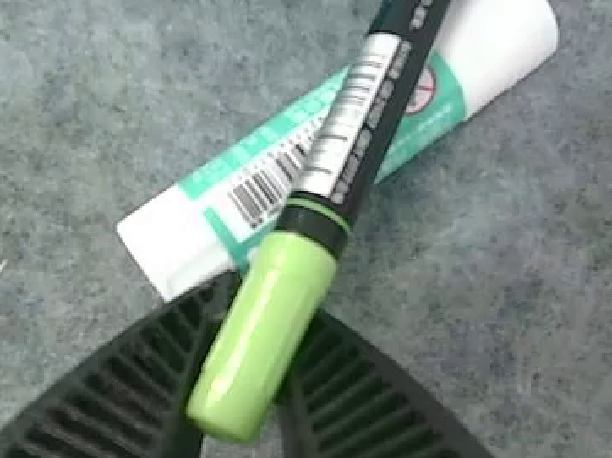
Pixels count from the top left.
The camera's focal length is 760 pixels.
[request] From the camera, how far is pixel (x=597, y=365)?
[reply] 14.5cm
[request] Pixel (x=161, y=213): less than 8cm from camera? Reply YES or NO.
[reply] NO
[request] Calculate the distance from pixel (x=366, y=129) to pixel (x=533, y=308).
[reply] 5.6cm
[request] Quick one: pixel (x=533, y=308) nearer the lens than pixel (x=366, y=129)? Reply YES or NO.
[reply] NO
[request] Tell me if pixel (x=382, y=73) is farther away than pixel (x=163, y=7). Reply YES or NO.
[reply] NO
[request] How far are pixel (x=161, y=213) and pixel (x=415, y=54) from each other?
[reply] 4.7cm
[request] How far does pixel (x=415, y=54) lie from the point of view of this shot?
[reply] 11.5cm
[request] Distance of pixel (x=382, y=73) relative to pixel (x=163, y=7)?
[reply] 4.8cm
